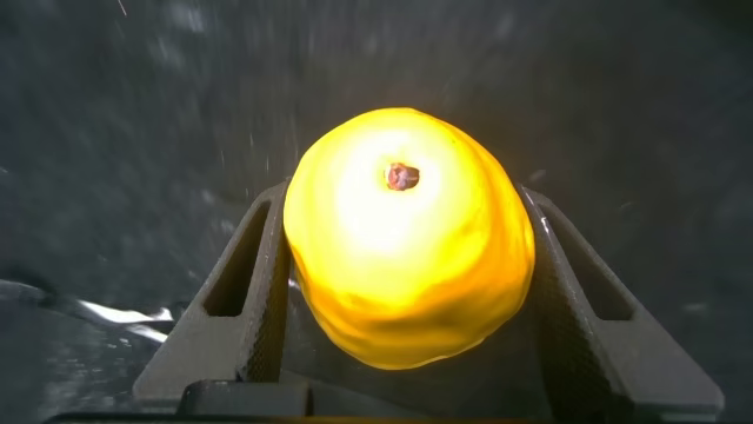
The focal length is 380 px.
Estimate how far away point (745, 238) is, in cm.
15.6
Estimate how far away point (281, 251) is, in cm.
10.3
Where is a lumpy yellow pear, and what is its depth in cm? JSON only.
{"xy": [408, 231], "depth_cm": 7.4}
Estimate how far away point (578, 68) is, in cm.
15.4
